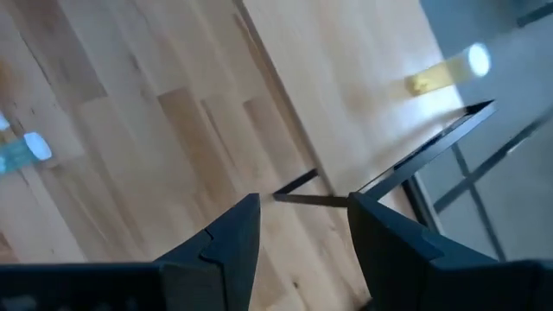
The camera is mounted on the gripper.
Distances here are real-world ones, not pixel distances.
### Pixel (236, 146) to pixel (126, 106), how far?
It's about 13.1 cm.

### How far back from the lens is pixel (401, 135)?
26.6 cm from the camera.

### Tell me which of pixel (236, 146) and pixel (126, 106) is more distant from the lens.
Pixel (236, 146) is the more distant one.

